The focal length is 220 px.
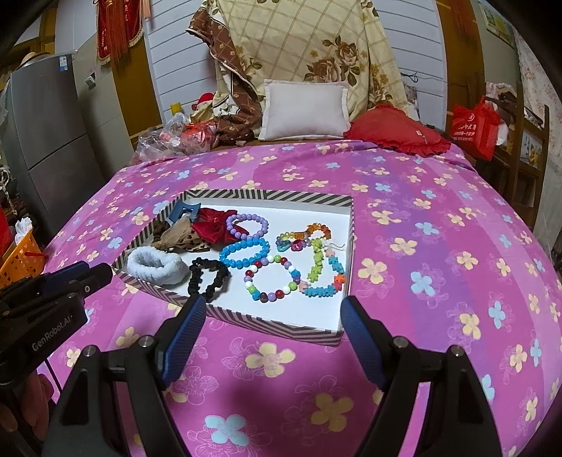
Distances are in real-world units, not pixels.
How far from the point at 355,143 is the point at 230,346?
0.627 metres

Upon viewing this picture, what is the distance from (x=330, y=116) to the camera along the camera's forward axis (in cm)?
79.6

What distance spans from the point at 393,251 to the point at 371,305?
0.097m

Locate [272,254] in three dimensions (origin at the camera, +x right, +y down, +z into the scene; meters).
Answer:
(0.001, 0.019, 0.293)

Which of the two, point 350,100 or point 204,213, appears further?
point 350,100

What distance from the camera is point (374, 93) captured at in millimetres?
753

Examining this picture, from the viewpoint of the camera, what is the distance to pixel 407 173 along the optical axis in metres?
0.440

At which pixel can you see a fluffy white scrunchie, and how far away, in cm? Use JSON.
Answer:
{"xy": [156, 264], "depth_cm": 26.0}

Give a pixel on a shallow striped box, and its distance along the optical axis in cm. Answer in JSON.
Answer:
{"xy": [268, 322], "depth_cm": 18.0}

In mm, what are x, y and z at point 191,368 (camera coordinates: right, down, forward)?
(-82, 131, 182)

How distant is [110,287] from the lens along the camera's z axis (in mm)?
281

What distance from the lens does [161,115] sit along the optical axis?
1078 mm

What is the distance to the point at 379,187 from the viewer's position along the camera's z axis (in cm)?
40.0

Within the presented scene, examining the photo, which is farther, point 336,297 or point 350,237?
point 350,237

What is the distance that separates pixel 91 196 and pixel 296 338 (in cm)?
159.2

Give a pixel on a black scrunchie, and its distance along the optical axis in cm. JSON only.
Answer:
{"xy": [206, 275], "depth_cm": 27.7}

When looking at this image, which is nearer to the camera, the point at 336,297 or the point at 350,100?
the point at 336,297

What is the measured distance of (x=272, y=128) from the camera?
86.0 cm

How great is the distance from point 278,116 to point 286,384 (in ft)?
3.186

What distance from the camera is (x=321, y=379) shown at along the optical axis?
162mm
